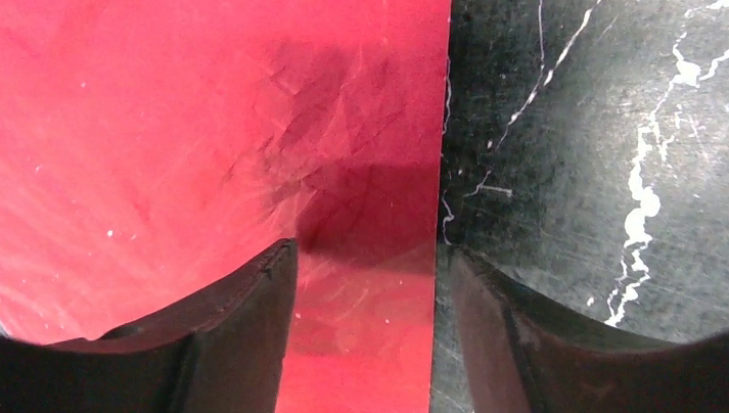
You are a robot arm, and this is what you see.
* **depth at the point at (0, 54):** 15.5 cm
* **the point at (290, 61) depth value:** 12.4 cm
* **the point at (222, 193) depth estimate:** 16.1 cm
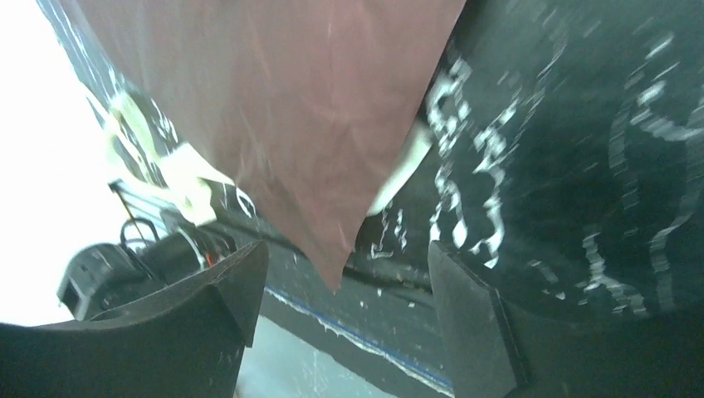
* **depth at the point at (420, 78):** 15.7 cm
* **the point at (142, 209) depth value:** 61.1 cm
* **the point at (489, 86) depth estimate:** 14.1 cm
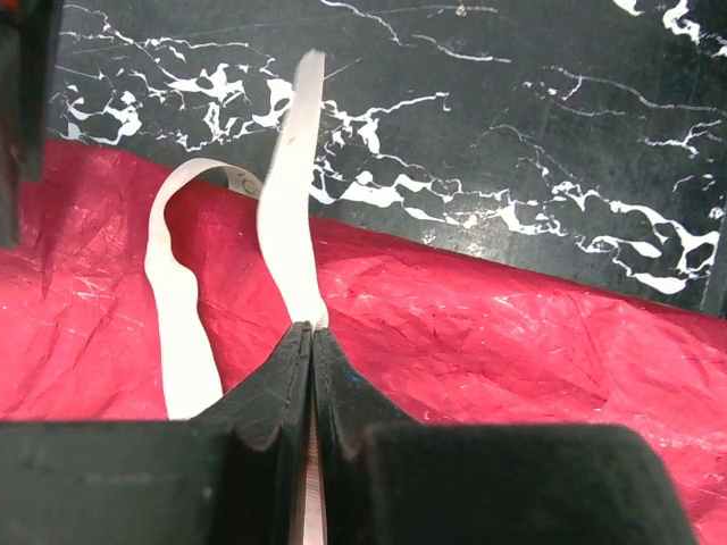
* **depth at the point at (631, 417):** 19.9 cm
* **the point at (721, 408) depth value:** 19.4 cm
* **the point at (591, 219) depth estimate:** 26.6 cm
